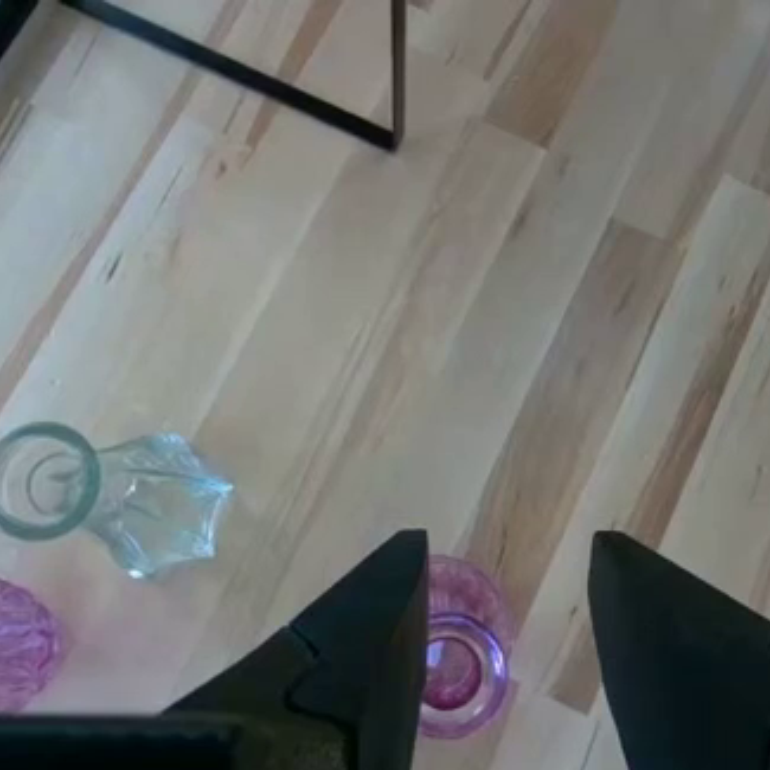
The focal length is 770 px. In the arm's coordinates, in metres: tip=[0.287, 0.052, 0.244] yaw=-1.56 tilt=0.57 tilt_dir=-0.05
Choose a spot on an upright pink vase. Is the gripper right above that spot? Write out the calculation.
Upright pink vase: pixel (458, 664)
Spot straight below the gripper: (456, 591)
Error right in the picture ~ -0.004 m
Error up in the picture ~ -0.022 m
Picture right, in the arm's axes = (cos(yaw), sin(yaw)) = (cos(-1.56), sin(-1.56)) = (0.011, -1.000)
Picture up, in the arm's axes = (-sin(yaw), cos(yaw)) = (1.000, 0.011)
Move = error right * picture right + error up * picture up = -0.004 * (0.011, -1.000) + (-0.022) * (1.000, 0.011) = (-0.022, 0.004) m
Target = tip + move = (0.287, 0.052) + (-0.022, 0.004) = (0.265, 0.056) m
Length of the move = sqrt((-0.022)**2 + 0.004**2) = 0.022 m
Lined up (within 0.02 m)? 0.022 >= 0.02, so no
